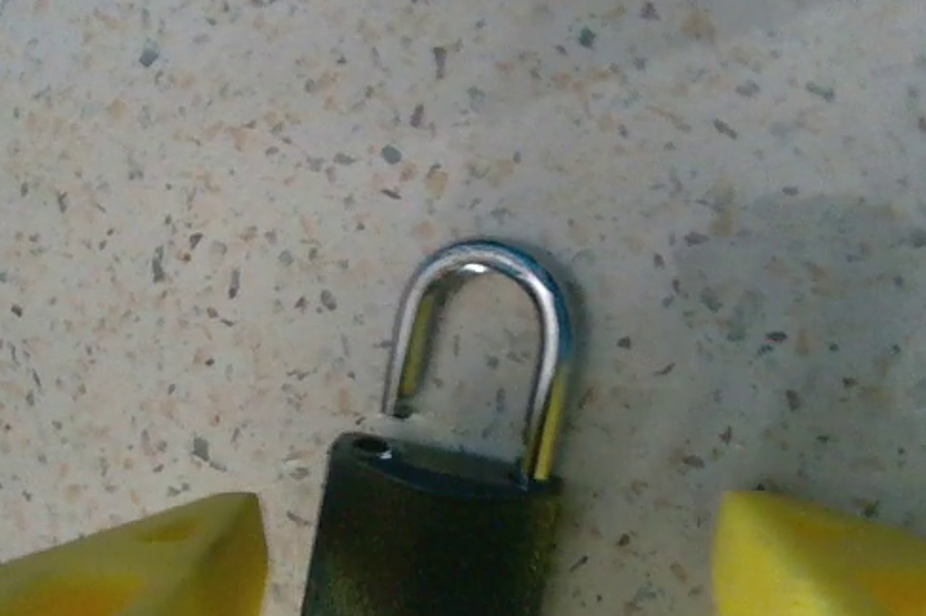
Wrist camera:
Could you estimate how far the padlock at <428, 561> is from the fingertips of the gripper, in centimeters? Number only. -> 1
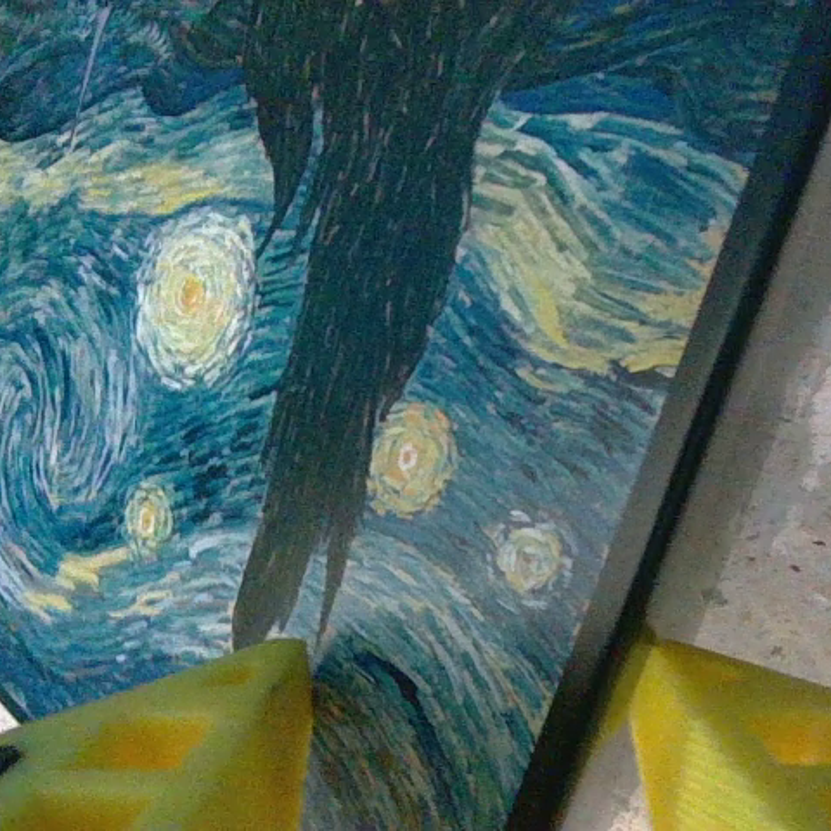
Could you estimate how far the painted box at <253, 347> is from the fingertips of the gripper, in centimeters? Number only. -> 6
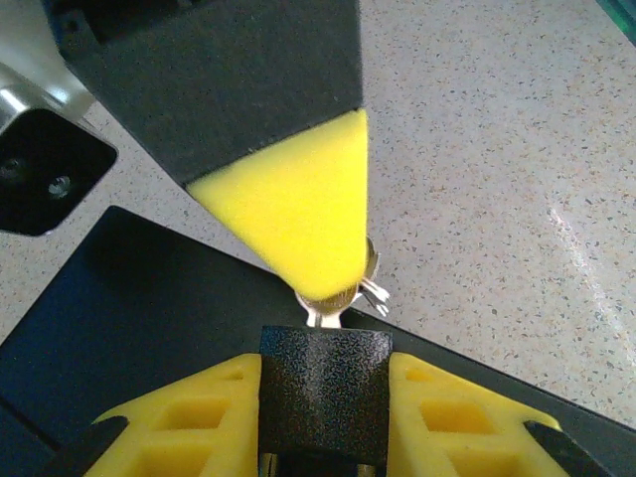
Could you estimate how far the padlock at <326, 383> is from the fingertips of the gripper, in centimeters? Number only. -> 1
